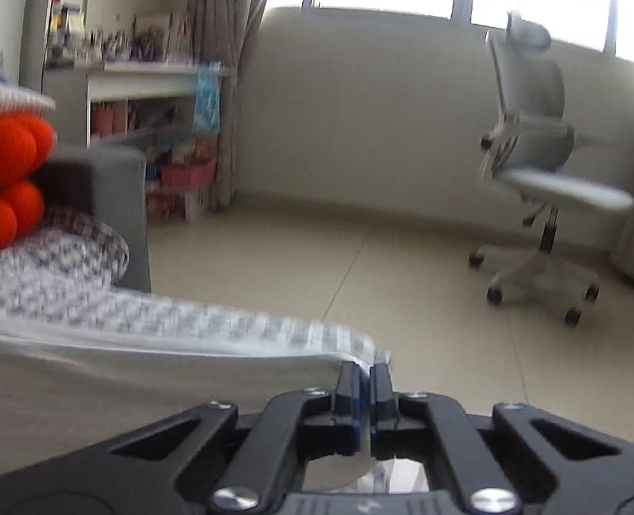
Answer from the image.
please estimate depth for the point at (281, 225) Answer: ~209.5 cm.
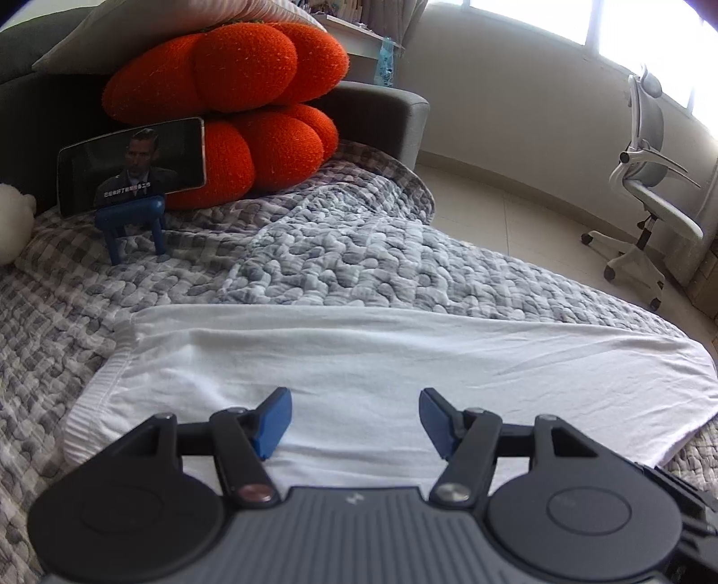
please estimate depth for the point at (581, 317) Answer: ~28.0 cm.
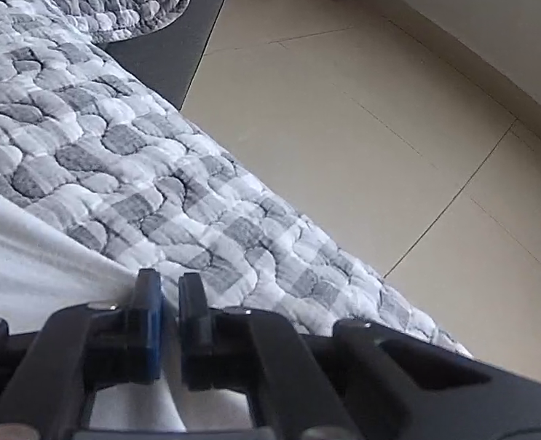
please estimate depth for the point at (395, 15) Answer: ~179.0 cm.
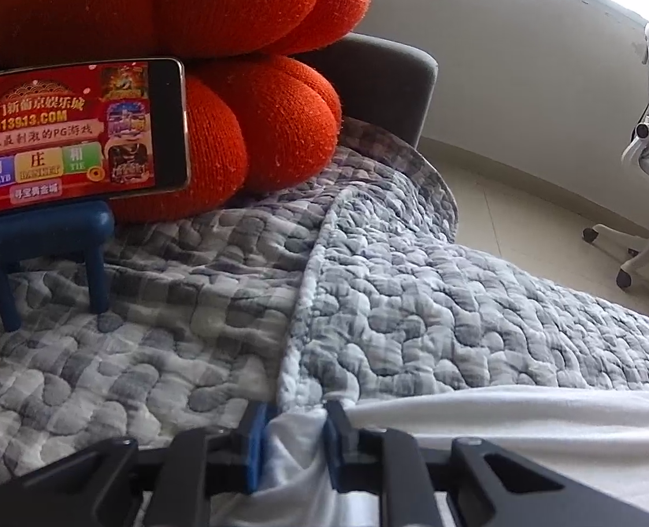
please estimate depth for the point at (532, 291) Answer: ~27.1 cm.
